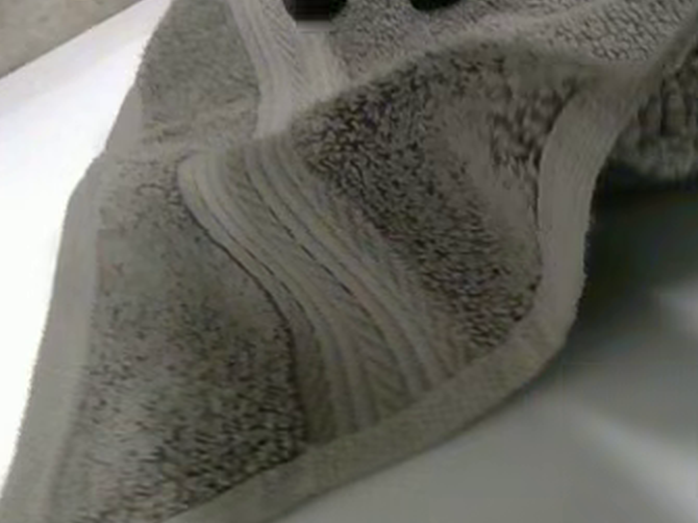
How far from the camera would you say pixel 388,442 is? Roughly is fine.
Roughly 228mm
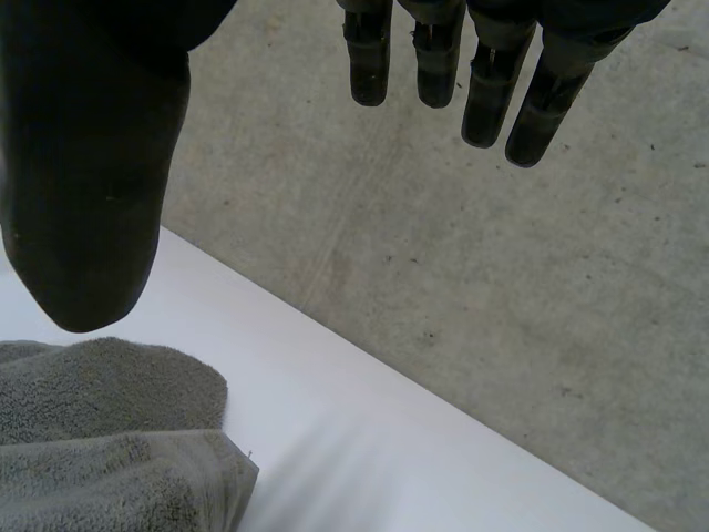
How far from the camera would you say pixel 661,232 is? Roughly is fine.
Roughly 562mm
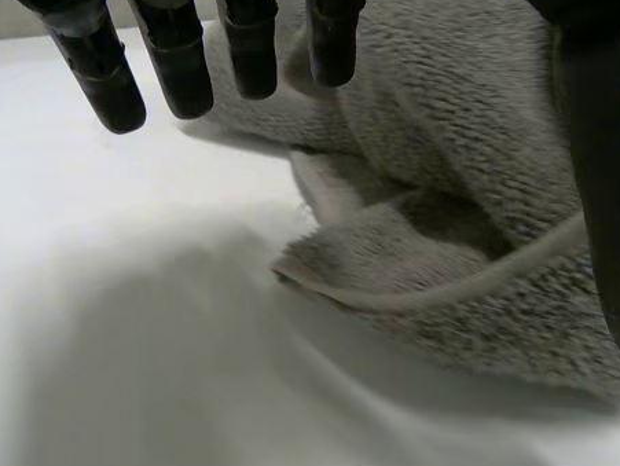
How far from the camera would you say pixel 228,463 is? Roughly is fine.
Roughly 222mm
